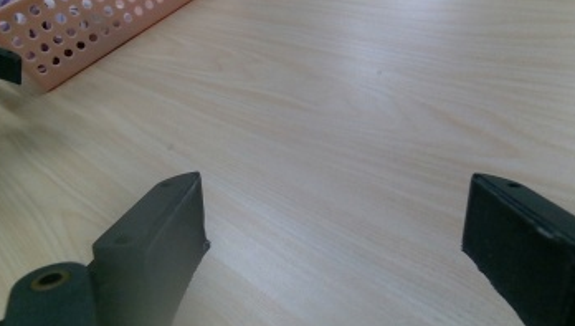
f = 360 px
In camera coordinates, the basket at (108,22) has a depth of 16in.
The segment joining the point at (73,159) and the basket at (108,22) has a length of 7in.
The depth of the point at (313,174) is 8in.
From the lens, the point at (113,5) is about 16in away.
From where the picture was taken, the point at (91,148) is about 12in away.
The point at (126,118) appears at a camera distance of 12in.
